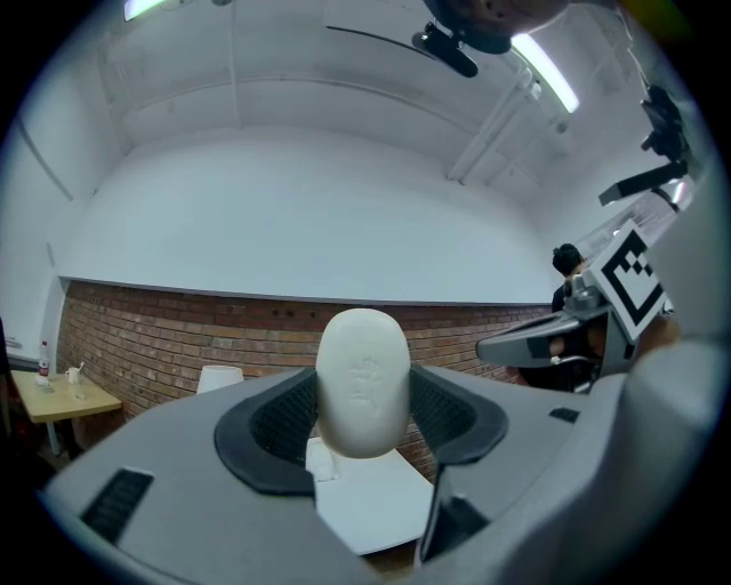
Input: What is the Euclidean distance between pixel (454, 149) and pixel (415, 297) in inches? Round it.
Output: 69 inches
Input: does the camera sit more than 20 inches from pixel (504, 285)
(yes/no)
Output: yes
Input: Is the camera closer to pixel (231, 285) than to pixel (454, 149)? (yes/no)
Output: yes
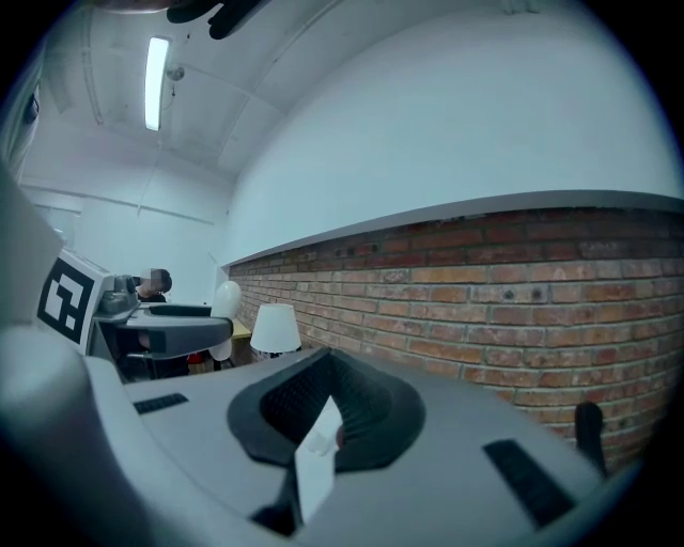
Input: What is the Euclidean distance between pixel (340, 231) and pixel (211, 152) in inches? Round it.
Output: 100 inches
Input: does the camera sit more than 30 inches from pixel (211, 152)
(yes/no)
Output: yes
Input: Is the camera closer to pixel (193, 231) than to pixel (340, 231)? (yes/no)
Output: no
